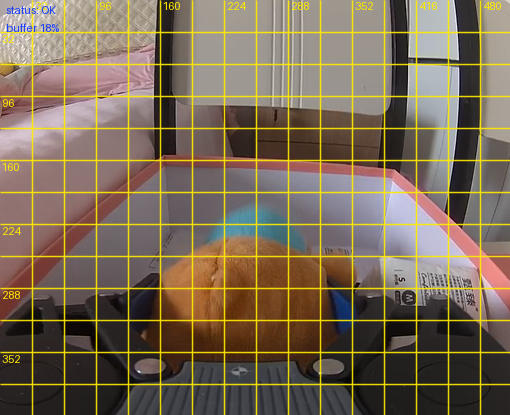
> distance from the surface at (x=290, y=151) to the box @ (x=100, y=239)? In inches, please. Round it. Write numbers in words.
Twenty-seven inches
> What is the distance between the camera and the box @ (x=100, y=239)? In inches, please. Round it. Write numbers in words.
Nine inches
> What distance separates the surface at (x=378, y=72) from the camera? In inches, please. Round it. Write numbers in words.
Fourteen inches
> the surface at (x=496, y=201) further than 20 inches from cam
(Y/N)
Y
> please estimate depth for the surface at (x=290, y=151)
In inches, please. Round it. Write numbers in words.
Thirty-three inches
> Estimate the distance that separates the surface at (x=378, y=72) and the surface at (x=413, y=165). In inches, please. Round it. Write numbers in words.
Thirty-six inches
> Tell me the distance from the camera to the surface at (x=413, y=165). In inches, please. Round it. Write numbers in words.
Forty-four inches
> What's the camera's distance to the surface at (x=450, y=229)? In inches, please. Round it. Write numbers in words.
Nine inches
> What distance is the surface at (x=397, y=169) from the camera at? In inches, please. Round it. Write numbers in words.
Fifteen inches
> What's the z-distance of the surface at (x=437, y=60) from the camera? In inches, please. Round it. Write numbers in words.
Thirty-five inches
